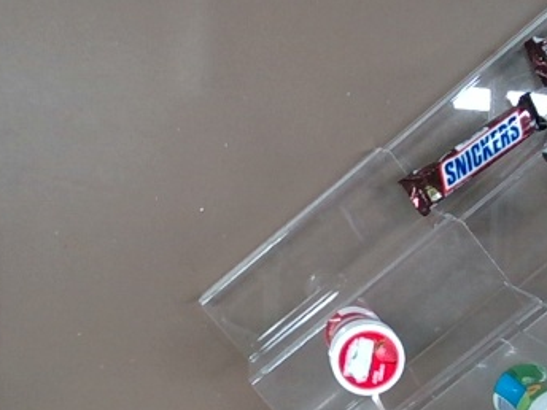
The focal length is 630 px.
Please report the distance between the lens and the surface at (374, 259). 60.0 centimetres.
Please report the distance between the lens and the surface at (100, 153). 60.5 centimetres.
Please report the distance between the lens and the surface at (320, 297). 59.8 centimetres.
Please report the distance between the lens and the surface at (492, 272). 59.8 centimetres.
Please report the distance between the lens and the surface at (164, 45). 60.1 centimetres.
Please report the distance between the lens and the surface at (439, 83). 59.8 centimetres.
